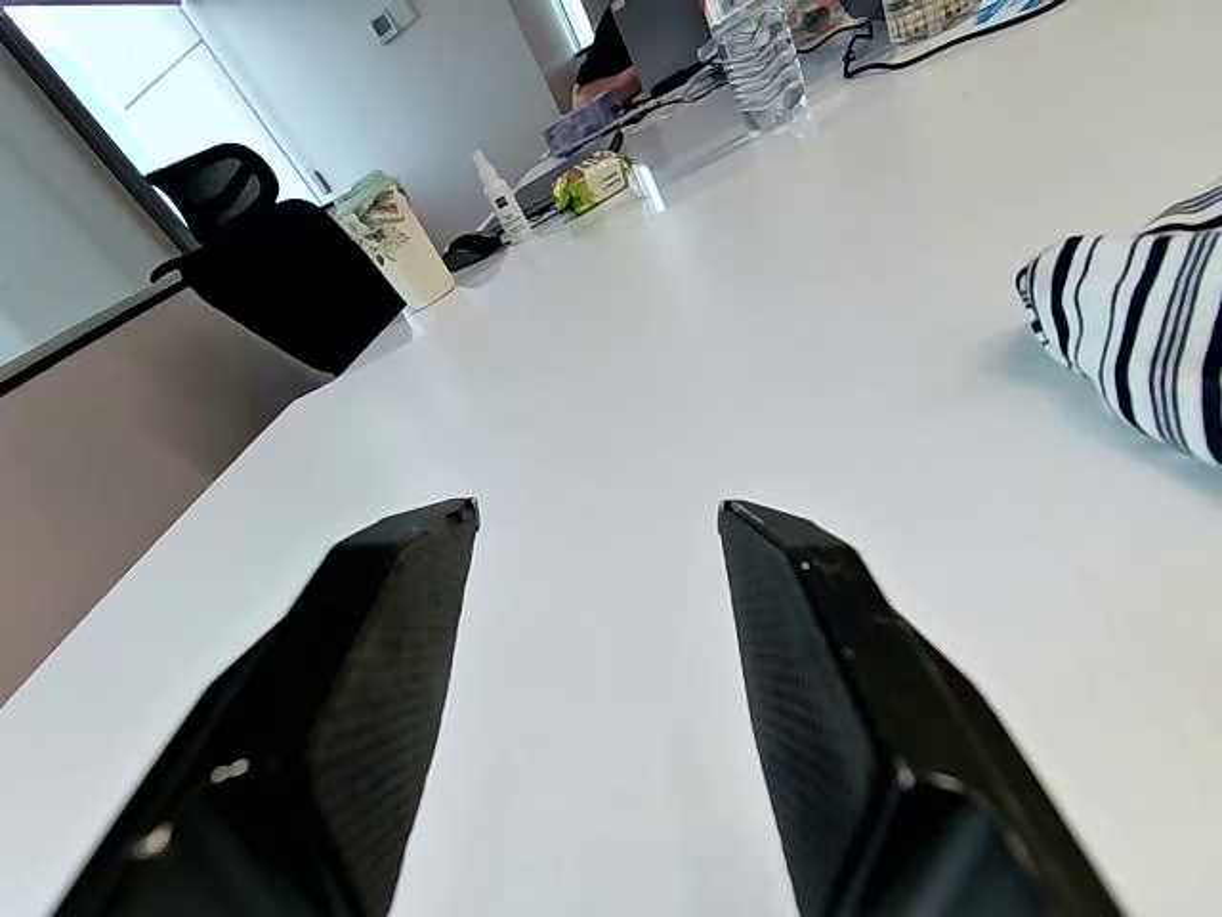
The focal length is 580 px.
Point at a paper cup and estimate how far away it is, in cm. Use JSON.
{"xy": [392, 234], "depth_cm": 72.5}
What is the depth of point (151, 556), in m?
0.533
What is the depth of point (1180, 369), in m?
0.131
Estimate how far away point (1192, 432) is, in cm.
13.1
